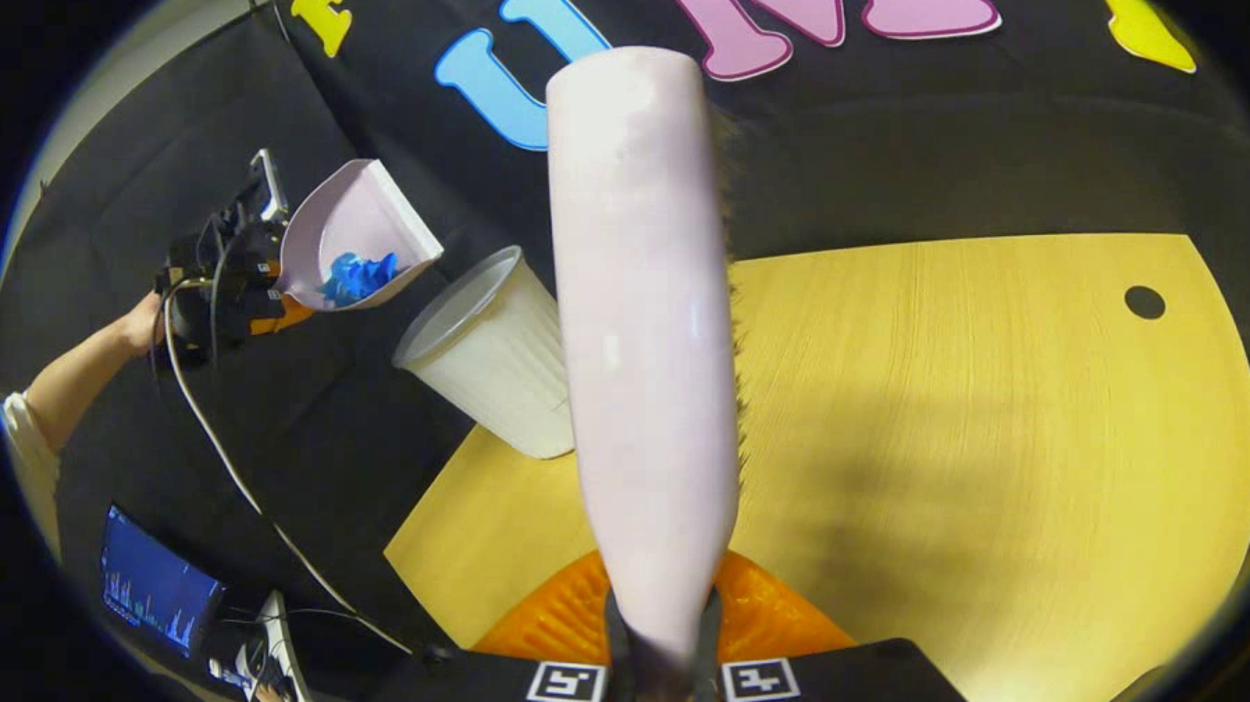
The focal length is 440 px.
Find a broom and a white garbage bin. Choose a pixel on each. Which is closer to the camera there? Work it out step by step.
Broom: pixel (645, 334), depth ~ 8.7 cm
White garbage bin: pixel (492, 355), depth ~ 41.7 cm
Comparison: 8.7 < 41.7
Answer: broom
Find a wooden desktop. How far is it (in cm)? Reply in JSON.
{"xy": [979, 431], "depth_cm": 28.7}
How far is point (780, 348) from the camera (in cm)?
47.2
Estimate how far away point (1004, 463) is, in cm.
25.5
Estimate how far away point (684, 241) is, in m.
0.086
